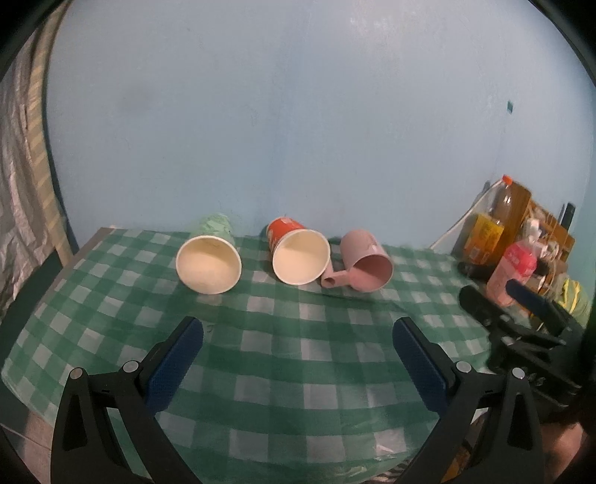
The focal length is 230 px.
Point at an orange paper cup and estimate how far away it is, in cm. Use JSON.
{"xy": [301, 251], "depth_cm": 36.7}
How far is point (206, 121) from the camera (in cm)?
31.5
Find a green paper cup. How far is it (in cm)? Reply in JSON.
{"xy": [208, 261], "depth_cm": 31.9}
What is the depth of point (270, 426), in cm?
16.4
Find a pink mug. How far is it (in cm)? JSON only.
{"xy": [365, 273], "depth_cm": 37.3}
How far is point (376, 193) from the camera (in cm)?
42.7
